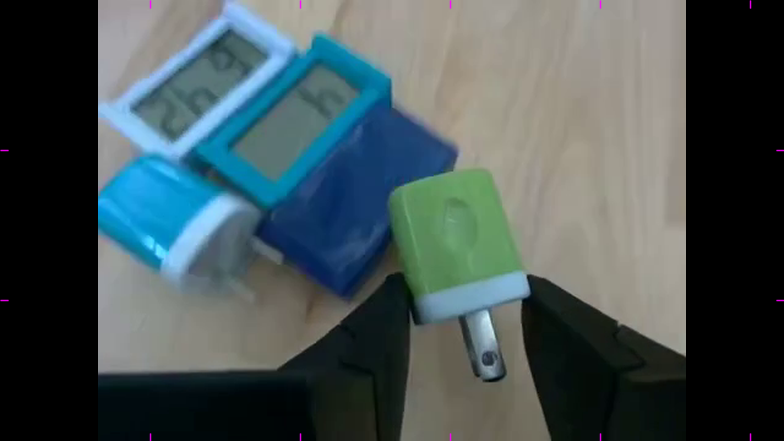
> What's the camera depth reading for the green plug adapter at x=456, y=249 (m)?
Looks like 0.092 metres.
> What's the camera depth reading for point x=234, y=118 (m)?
I'd say 0.142 metres.
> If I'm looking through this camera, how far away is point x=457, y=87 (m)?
The camera is 0.162 metres from point x=457, y=87.
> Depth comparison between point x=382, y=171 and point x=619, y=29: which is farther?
Point x=619, y=29 is farther.
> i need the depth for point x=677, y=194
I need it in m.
Depth: 0.142 metres.
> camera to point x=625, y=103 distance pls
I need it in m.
That's 0.157 metres.
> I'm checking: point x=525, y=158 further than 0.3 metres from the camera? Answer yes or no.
No.
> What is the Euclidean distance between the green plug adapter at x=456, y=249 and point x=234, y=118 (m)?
Just about 0.095 metres.
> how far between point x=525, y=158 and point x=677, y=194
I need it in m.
About 0.060 metres, straight-line.
